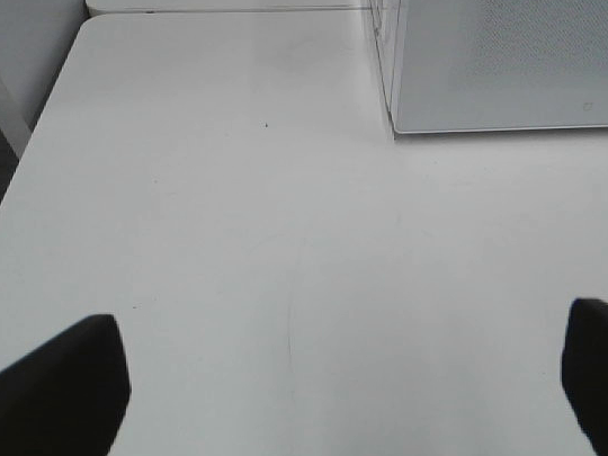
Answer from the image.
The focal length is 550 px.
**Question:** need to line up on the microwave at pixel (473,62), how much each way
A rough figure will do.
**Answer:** About 4in right and 2in up.

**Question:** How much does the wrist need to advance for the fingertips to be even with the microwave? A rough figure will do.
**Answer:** Close to 15in.

